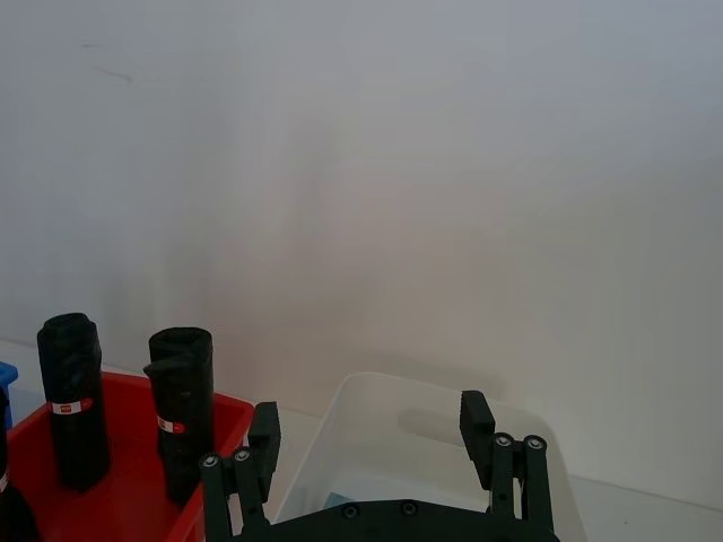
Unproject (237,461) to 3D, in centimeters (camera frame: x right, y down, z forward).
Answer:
(-3.8, 5.9, 13.8)

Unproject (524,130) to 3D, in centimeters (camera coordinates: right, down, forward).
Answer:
(14.8, -12.7, 39.8)

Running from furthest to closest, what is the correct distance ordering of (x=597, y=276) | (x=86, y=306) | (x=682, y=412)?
(x=86, y=306), (x=682, y=412), (x=597, y=276)

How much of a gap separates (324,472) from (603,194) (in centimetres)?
35.2

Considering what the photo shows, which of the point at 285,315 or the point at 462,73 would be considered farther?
the point at 285,315

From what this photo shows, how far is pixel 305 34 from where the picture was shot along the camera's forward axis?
1.324 feet

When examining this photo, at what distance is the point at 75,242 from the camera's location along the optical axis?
20.51 inches

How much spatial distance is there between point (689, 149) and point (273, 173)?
37.8 cm

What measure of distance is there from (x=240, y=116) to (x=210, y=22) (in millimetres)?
88

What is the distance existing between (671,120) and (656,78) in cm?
3.8

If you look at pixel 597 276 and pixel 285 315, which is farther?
pixel 285 315

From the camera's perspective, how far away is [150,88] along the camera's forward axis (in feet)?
1.46

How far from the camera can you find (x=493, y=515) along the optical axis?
108mm

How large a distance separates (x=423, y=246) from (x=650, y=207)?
0.21 m

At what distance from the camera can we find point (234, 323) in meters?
0.52

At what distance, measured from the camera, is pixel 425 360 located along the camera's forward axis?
1.609ft

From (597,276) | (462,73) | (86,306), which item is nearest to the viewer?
(462,73)

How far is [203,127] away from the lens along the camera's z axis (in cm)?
44.9

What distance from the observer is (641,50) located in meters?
0.36

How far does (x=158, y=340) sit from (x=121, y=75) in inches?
11.17

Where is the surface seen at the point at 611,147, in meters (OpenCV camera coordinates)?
(0.222, -0.110, 0.390)

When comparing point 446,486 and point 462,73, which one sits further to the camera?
point 446,486

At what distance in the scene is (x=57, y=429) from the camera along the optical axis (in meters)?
0.37
